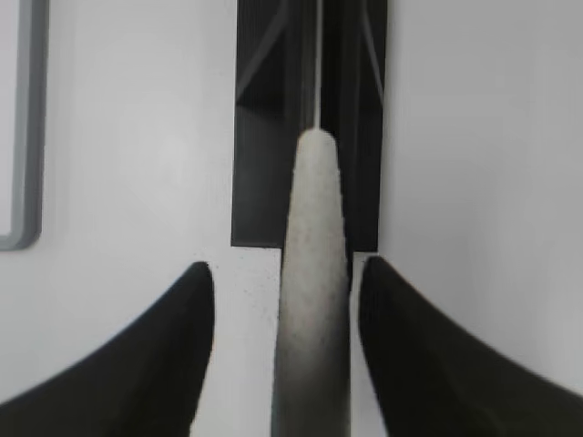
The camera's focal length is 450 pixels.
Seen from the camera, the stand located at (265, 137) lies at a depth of 230 millimeters.
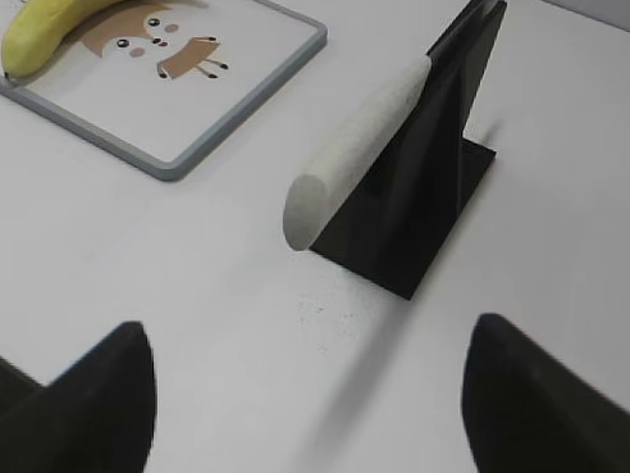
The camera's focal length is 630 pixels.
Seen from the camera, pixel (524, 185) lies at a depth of 453 millimeters.
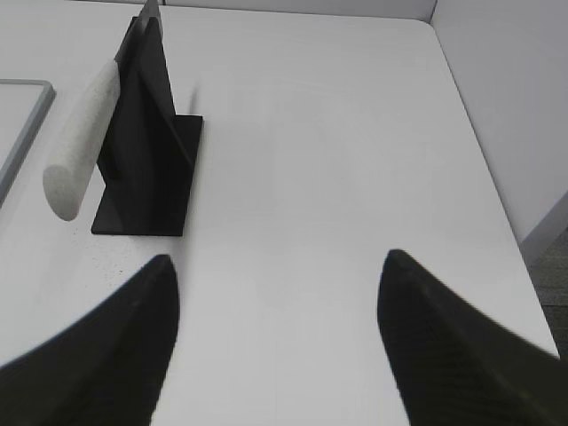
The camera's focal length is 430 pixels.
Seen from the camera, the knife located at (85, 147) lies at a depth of 252 millimeters.
